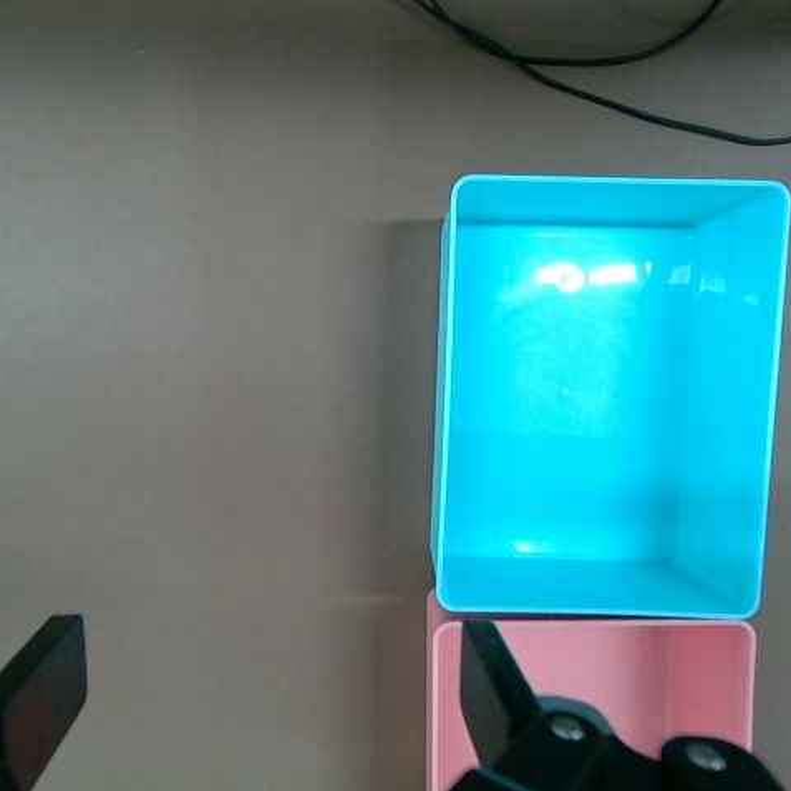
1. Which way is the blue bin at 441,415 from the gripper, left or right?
right
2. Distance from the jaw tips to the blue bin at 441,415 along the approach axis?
Roughly 34.7 centimeters ahead of the tips.
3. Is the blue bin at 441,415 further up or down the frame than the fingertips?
In the frame, the blue bin at 441,415 appears further up.
